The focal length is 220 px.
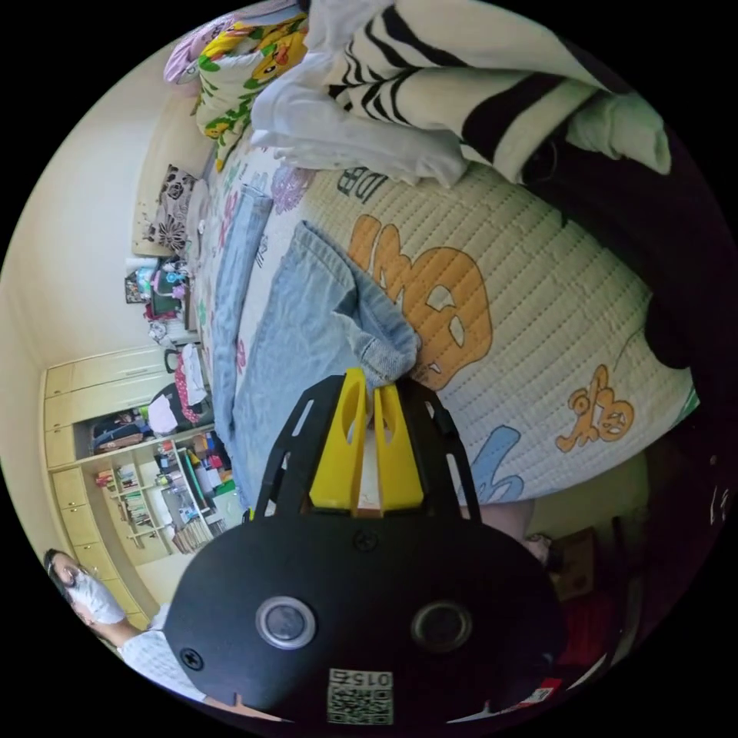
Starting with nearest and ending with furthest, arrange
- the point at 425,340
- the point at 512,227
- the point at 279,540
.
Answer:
the point at 279,540 < the point at 512,227 < the point at 425,340

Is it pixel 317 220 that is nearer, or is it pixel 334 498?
pixel 334 498

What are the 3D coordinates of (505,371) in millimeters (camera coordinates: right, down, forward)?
(97, -2, 131)

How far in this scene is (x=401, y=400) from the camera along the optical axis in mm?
96

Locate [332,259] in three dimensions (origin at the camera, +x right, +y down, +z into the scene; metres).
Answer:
(-0.035, -0.122, 0.207)

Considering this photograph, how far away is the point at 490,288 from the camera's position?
5.01 inches

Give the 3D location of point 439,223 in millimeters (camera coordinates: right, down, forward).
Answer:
(57, -117, 138)

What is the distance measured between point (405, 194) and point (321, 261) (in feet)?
0.373

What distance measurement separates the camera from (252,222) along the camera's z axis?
0.313 meters

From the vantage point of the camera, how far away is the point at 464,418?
156 millimetres

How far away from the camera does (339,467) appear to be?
6.9cm

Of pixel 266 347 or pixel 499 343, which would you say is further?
pixel 266 347

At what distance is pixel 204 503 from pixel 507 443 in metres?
2.904

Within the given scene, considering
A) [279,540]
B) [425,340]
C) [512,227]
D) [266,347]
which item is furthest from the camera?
[266,347]

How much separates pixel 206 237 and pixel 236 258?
84.1 cm

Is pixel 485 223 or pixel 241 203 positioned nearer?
pixel 485 223

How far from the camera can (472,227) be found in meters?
0.123

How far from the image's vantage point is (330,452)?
7.4 cm

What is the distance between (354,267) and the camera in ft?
0.644

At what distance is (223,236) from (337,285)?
631 millimetres

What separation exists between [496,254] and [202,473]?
3.168 meters

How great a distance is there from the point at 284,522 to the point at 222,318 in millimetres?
599

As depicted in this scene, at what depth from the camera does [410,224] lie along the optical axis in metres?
0.153
